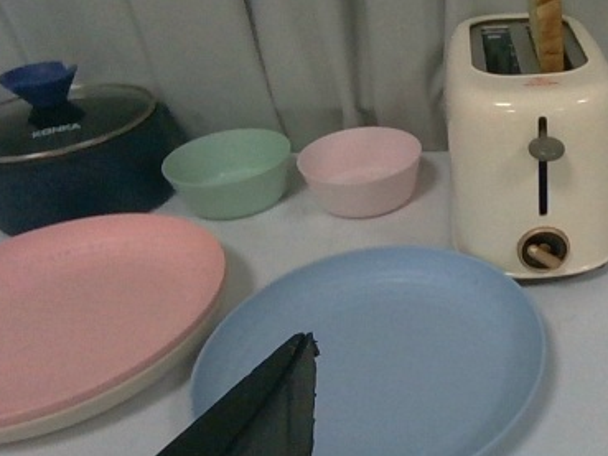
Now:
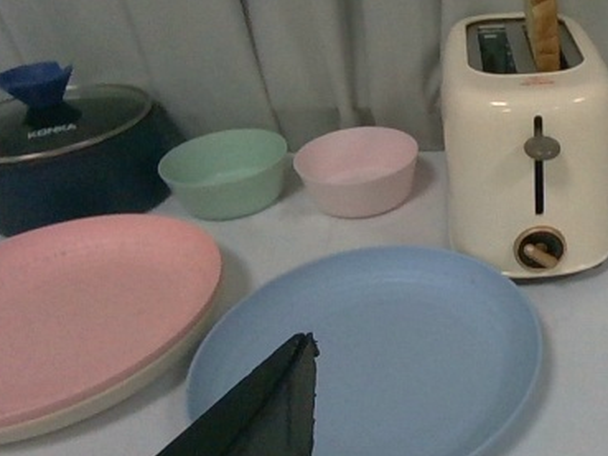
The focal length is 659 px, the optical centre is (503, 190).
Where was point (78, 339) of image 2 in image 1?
[81, 339]
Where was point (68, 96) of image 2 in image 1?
[72, 95]
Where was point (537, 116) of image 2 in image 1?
[542, 116]
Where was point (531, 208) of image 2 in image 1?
[535, 208]
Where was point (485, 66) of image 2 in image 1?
[489, 67]
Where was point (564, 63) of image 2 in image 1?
[568, 64]
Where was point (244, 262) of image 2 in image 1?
[248, 262]
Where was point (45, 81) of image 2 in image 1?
[50, 80]
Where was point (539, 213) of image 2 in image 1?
[543, 213]
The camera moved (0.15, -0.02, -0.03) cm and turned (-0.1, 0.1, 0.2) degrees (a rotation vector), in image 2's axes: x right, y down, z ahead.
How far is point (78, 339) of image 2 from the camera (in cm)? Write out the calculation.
In image 1: (81, 339)
Lens distortion: small
Corrected for the turn = (81, 339) rotated by (0.1, -0.1, -0.2) degrees = (80, 339)
Parallax in x = 80 - 78 = 2 px, too small to triangulate
Depth ≈ 47.5 cm
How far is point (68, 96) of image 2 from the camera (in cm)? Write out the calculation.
In image 1: (72, 95)
Lens distortion: small
Corrected for the turn = (72, 95) rotated by (0.1, -0.1, -0.2) degrees = (70, 95)
Parallax in x = 70 - 68 = 2 px, too small to triangulate
Depth ≈ 64.3 cm
